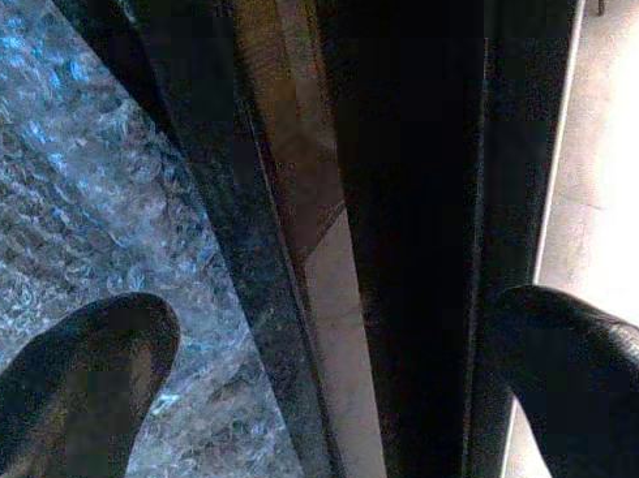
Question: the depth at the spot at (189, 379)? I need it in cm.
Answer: 14.6 centimeters

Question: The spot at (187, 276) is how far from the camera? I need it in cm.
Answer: 13.1 centimeters

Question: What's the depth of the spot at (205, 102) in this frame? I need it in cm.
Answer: 9.3 centimeters

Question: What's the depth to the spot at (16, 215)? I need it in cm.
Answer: 13.0 centimeters

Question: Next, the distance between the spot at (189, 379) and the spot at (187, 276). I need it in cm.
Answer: 3.4 centimeters

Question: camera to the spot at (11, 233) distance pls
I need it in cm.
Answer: 13.3 centimeters

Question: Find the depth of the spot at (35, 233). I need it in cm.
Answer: 13.2 centimeters

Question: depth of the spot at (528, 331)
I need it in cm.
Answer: 8.9 centimeters

